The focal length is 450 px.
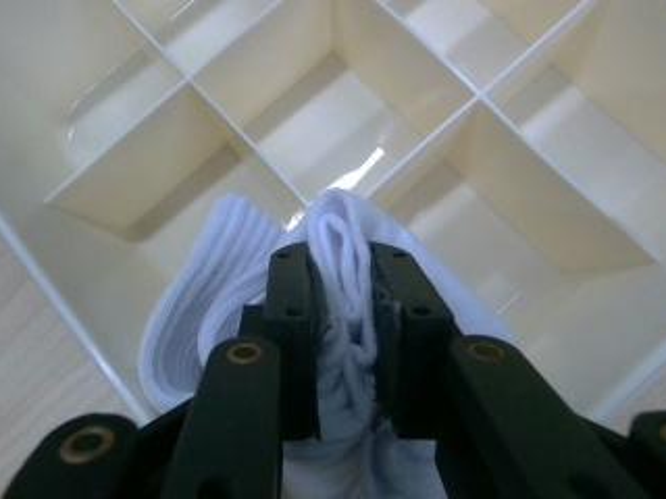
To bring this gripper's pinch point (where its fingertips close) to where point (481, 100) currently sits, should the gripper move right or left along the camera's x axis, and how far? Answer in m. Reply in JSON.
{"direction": "right", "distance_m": 0.044}

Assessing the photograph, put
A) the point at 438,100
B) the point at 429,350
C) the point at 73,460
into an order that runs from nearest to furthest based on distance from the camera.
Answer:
the point at 73,460, the point at 429,350, the point at 438,100

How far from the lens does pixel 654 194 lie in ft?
0.574

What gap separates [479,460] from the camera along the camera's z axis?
6.2cm

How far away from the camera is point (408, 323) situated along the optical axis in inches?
2.93

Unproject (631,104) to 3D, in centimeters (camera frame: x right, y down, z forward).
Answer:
(10.9, -5.3, 17.3)

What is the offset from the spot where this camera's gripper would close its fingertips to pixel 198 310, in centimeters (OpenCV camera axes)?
(-3.3, 0.7, -1.2)

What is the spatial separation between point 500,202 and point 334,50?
91 mm

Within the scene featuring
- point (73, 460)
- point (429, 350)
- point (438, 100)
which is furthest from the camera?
point (438, 100)

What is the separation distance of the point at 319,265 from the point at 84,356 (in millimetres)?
130

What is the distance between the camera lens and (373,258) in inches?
3.85

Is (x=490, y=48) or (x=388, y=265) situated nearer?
(x=388, y=265)

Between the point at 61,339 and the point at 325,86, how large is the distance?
0.491ft

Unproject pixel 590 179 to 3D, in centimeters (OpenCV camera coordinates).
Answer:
(9.7, -2.6, 17.7)

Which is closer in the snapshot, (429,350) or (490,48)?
(429,350)

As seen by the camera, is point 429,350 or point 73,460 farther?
point 429,350

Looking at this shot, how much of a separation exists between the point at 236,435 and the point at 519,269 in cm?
14.6

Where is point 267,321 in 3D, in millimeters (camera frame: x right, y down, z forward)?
(-11, 12, 75)

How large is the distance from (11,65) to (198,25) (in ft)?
0.247

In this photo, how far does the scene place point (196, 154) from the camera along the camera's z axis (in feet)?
0.581

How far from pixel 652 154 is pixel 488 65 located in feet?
0.230

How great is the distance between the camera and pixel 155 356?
9.3 cm

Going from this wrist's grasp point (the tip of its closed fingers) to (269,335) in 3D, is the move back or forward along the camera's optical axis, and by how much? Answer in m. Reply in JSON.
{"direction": "back", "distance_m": 0.039}

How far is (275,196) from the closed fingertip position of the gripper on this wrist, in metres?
0.075

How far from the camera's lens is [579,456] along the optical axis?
0.051 meters

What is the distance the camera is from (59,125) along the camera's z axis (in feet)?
0.605

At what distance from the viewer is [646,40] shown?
154 mm
